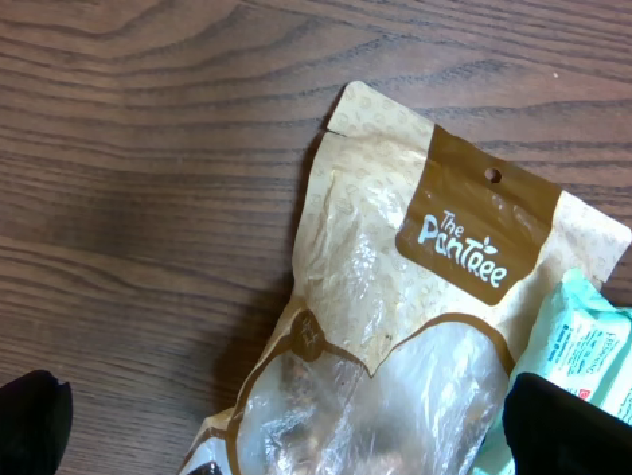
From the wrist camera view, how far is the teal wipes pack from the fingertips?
171 millimetres

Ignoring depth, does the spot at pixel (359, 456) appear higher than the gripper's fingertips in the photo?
no

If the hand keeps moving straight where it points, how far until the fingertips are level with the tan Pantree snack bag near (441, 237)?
94 millimetres

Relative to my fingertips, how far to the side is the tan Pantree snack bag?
right 71 millimetres

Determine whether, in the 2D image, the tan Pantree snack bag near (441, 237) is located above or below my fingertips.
above

